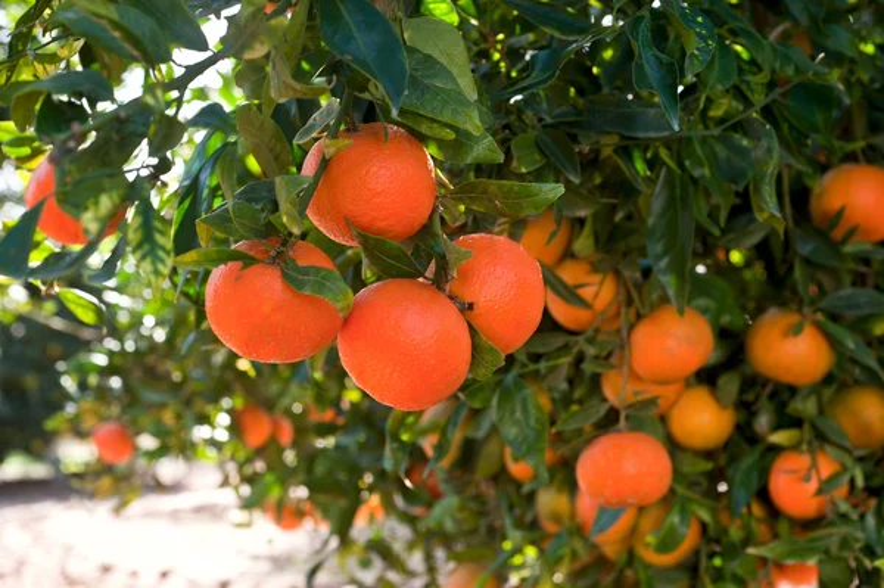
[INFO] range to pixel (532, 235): 985 mm
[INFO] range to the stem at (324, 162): 667 mm
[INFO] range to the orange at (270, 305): 660 mm
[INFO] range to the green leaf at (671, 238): 910 mm
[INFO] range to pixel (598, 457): 998 mm
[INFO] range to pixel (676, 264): 907 mm
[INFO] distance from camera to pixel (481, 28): 926 mm
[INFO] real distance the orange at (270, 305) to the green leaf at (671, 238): 353 mm
